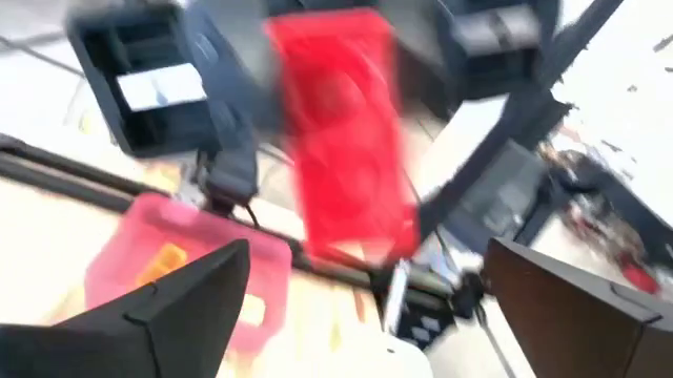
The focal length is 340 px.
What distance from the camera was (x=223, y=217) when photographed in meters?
0.607

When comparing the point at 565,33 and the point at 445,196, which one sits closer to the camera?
the point at 565,33

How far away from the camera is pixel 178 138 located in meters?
0.151

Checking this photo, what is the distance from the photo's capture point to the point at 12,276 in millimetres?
404

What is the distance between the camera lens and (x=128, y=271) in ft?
1.586

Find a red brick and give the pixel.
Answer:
[342, 137]

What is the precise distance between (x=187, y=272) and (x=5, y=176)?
2.055 ft

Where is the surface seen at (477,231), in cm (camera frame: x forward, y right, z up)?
(247.1, 100.7, -28.7)

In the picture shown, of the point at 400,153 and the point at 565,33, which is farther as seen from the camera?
the point at 565,33

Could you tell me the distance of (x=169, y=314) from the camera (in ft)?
0.214

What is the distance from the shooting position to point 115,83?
135mm

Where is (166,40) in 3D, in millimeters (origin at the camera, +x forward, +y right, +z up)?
(138, -71, 62)

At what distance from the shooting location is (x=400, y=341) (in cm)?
53.9

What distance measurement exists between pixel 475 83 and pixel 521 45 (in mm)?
23

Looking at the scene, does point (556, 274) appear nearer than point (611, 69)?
Yes

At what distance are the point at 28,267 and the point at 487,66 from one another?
0.549 m

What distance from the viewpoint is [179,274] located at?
0.079m

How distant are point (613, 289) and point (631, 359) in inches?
0.60
